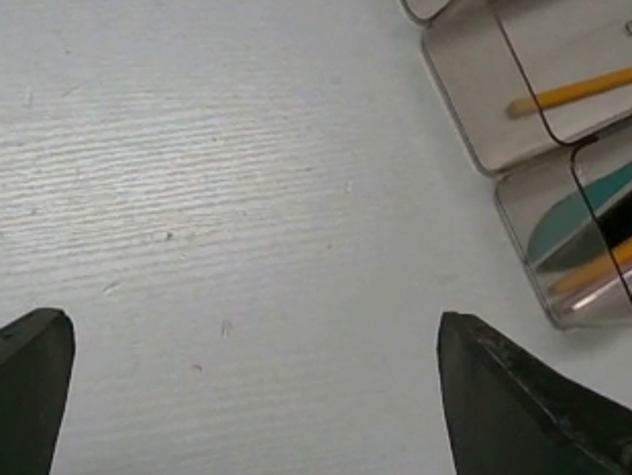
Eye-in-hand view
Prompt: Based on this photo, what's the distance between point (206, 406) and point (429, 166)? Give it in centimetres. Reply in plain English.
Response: Straight-line distance, point (206, 406) to point (429, 166): 14.6 cm.

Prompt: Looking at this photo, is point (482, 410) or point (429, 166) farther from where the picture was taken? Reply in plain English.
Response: Looking at point (482, 410) and point (429, 166), the one further back is point (429, 166).

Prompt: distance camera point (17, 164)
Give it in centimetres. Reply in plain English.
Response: Point (17, 164) has a depth from the camera of 31.6 cm.

